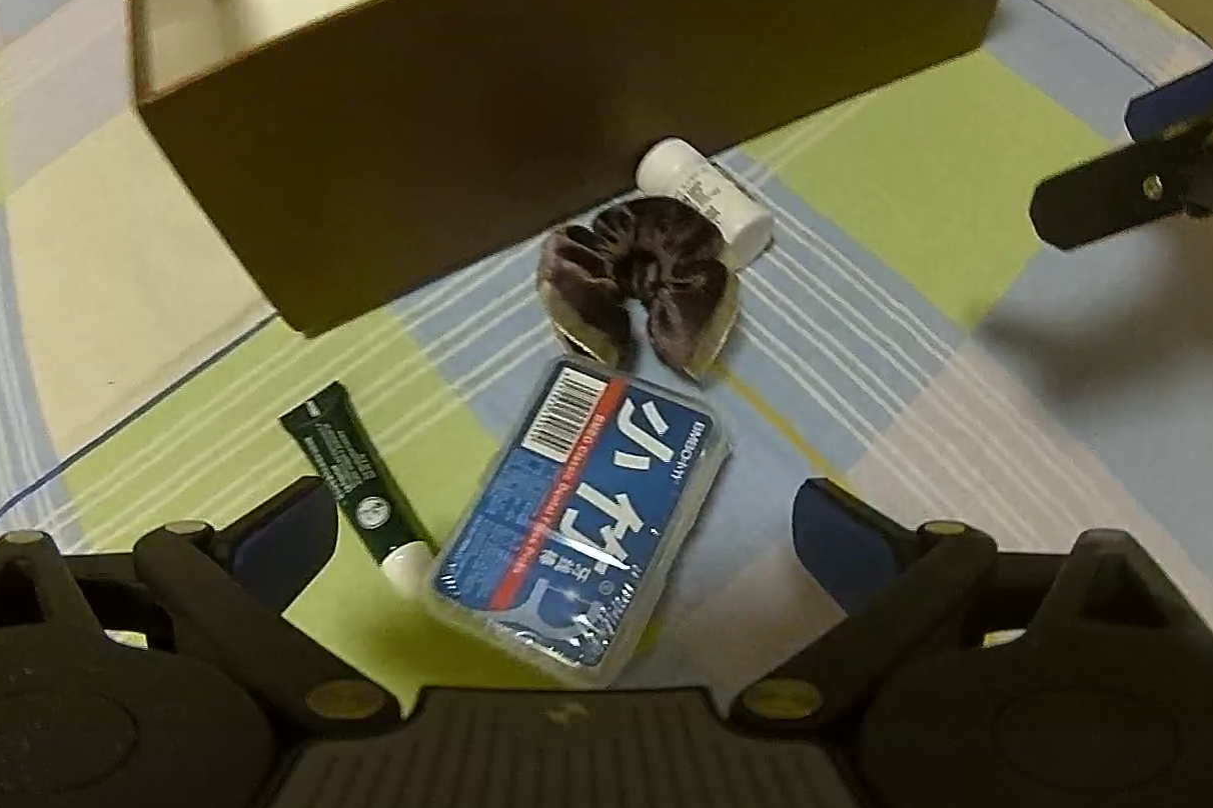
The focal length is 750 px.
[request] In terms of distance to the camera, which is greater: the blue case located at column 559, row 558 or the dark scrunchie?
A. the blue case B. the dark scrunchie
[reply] B.
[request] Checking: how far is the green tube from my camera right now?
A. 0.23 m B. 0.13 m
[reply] A.
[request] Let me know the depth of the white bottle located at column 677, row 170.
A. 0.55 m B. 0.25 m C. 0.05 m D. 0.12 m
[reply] B.
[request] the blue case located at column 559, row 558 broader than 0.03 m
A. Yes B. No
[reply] A.
